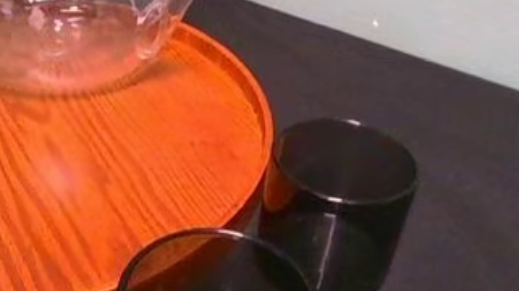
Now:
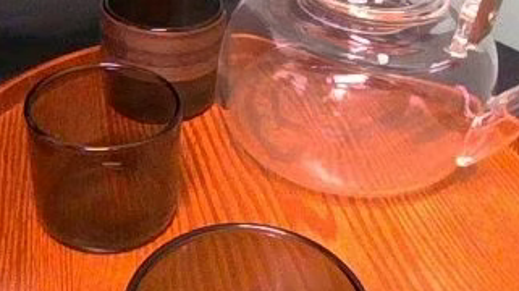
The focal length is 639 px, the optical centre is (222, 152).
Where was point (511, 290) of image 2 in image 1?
[180, 136]
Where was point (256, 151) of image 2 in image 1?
out of view
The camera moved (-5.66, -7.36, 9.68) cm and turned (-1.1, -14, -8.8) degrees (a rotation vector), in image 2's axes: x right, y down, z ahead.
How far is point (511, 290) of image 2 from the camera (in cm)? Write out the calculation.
In image 1: (180, 136)
Lens distortion: small
Without the rotation = (180, 136) rotated by (1.1, 14, 8.8) degrees = (341, 129)
Parallax in x = 341 - 511 = -170 px
Pixels from centre = 341 - 222 = 119 px
Depth = (focal length * move right - pixels from centre * move ahead) / parallax = (639 * (-5.66) - 119 * 9.68) / (-170) = (-3616.74 - 1151.92) / (-170) = -4768.66 / (-170) = 28.1 cm
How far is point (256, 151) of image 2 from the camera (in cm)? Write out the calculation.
In image 1: out of view, so can't triangulate
Estimated depth: about 32.1 cm
